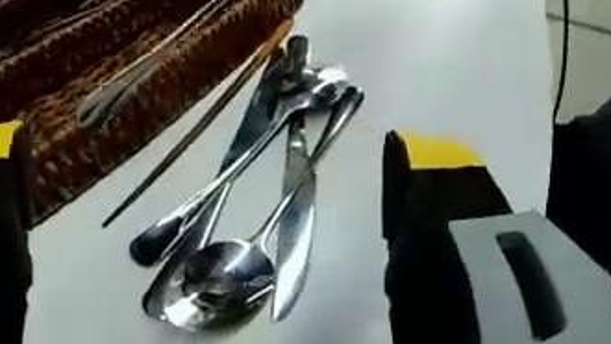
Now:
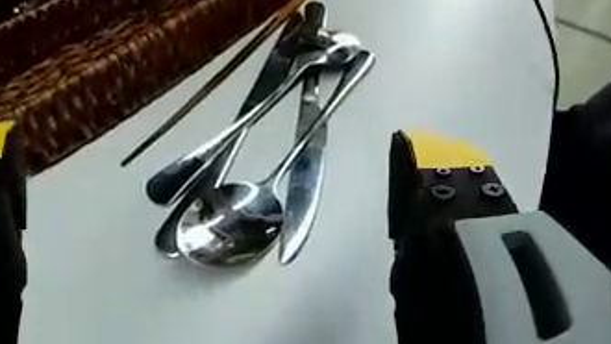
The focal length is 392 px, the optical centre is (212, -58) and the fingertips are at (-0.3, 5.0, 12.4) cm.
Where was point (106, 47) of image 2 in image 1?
[81, 97]
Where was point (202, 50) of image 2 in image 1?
[181, 99]
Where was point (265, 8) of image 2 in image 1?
[246, 47]
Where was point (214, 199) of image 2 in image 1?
[197, 268]
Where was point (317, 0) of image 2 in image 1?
[300, 34]
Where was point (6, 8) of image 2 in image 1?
out of view
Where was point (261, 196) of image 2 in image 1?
[250, 255]
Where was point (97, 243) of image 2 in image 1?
[84, 305]
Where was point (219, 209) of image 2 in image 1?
[204, 277]
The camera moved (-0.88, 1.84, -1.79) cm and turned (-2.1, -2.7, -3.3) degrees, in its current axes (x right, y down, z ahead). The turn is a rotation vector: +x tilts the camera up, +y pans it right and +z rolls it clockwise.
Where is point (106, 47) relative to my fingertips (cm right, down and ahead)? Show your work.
In image 1: (81, 97)
Lens distortion: too large to triangulate
Depth ≈ 28.0 cm
Right of the camera ≈ -8.0 cm
Down from the camera ≈ 7.9 cm
Offset = (right, down, depth) - fingertips = (-8.0, 7.9, 28.0) - (-0.3, 5.0, 12.4) = (-7.7, 2.9, 15.6) cm
Between the fingers? no
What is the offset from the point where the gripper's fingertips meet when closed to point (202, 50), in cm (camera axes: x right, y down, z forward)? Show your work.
In image 1: (181, 99)
Lens distortion: too large to triangulate
Depth ≈ 26.7 cm
Right of the camera ≈ -0.7 cm
Down from the camera ≈ 7.6 cm
Offset = (right, down, depth) - fingertips = (-0.7, 7.6, 26.7) - (-0.3, 5.0, 12.4) = (-0.4, 2.6, 14.3) cm
Between the fingers? no
